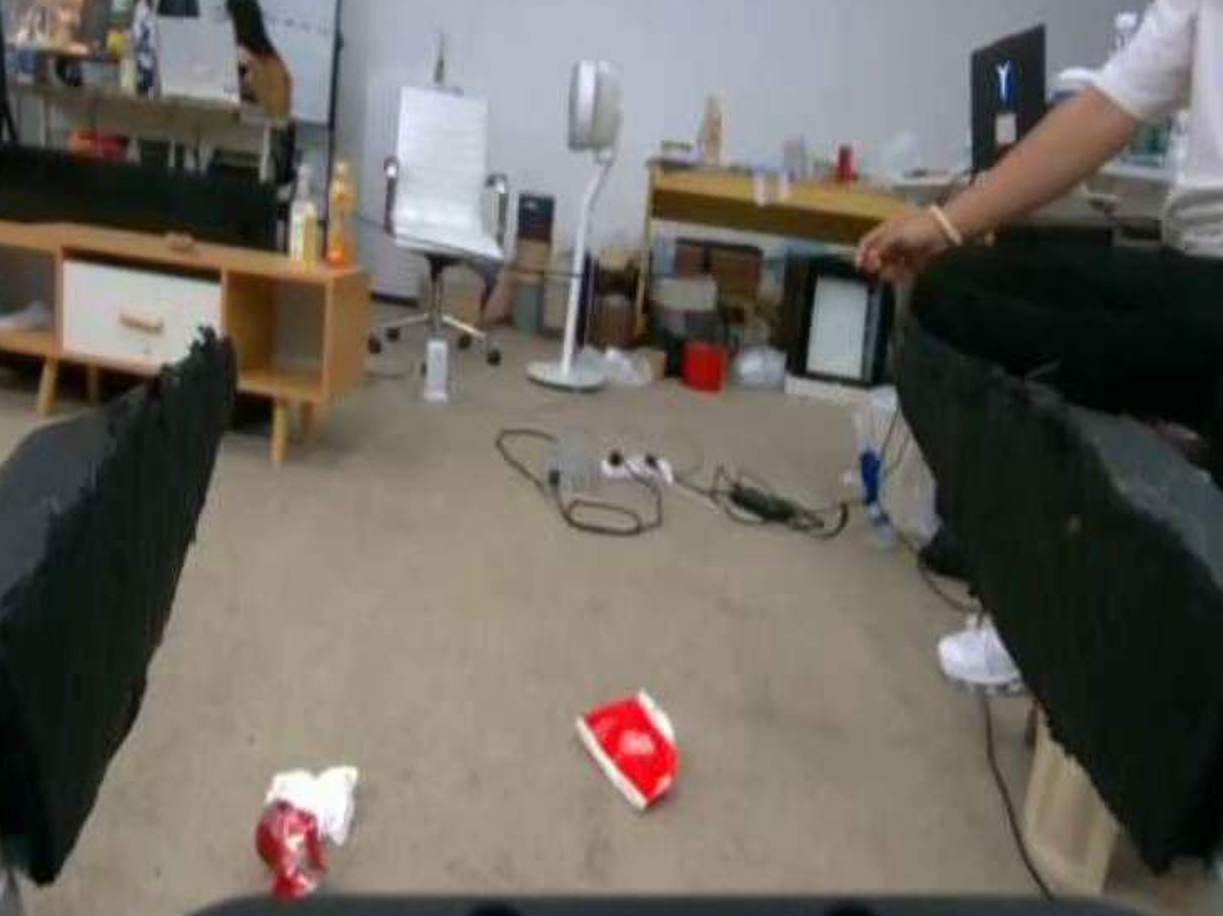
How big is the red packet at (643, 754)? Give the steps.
Actual span ≈ 13.9 cm
Opposite edges: (606, 705), (669, 788)
Span in the image = sqrt((669 - 606)^2 + (788 - 705)^2) = 104 px
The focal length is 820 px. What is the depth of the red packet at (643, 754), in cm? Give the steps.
Distance from the camera = focal length * actual span / span in the image = 820 * 13.9 / 104 = 109.6 cm
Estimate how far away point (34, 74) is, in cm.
347.4
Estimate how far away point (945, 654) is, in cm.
126.6
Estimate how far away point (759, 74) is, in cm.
479.8
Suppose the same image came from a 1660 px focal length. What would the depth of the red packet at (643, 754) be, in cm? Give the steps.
Distance from the camera = focal length * actual span / span in the image = 1660 * 13.9 / 104 = 221.9 cm
